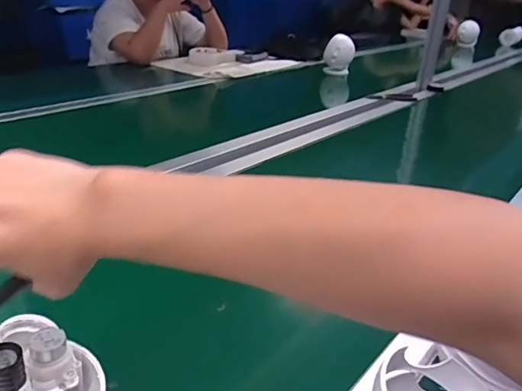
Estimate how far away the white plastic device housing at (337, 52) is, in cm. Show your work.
Endpoints: (339, 33), (339, 76)
Actual size ≈ 15.4 cm
Size in the image = 76 − 33 = 43 px
Focal length ≈ 480 px
Depth = focal length × actual size ÷ size in the image = 480 × 15.4 ÷ 43 = 171.9 cm
